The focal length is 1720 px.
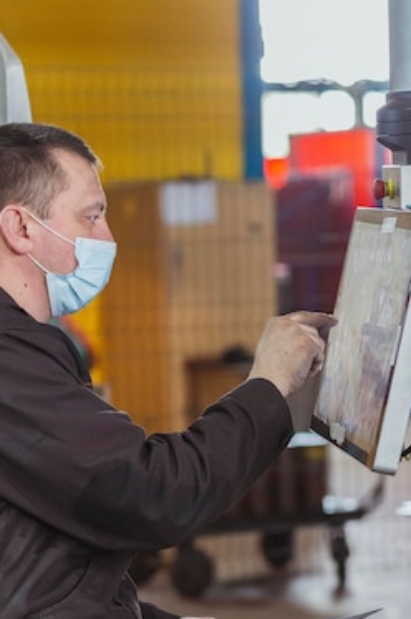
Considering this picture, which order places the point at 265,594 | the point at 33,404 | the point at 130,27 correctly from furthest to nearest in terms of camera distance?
the point at 130,27
the point at 265,594
the point at 33,404

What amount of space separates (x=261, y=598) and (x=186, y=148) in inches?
113

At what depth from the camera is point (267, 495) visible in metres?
7.56

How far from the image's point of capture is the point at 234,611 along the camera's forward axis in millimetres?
7092

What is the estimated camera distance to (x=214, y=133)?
31.7 feet

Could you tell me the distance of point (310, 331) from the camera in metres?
2.49

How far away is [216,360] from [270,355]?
551cm

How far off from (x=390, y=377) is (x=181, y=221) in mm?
5745

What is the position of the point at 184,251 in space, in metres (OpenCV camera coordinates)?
(-0.09, -0.26, 7.86)

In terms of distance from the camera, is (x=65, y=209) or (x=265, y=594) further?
(x=265, y=594)

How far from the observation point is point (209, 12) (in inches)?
419

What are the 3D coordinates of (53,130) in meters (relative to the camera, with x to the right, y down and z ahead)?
(-0.22, -0.26, 2.46)

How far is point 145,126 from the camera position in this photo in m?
8.95

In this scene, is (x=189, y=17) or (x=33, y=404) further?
(x=189, y=17)

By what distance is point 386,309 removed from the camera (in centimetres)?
221

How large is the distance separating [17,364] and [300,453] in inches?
212

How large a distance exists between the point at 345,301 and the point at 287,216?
21.3 feet

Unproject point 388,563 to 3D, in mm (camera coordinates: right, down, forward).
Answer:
(873, 1207, 8172)

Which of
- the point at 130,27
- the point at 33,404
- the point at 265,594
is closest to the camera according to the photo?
the point at 33,404

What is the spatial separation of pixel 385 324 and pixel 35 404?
0.46 m

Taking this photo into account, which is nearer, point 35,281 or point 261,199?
point 35,281

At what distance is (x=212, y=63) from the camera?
10.9 metres

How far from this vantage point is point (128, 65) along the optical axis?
34.5 ft
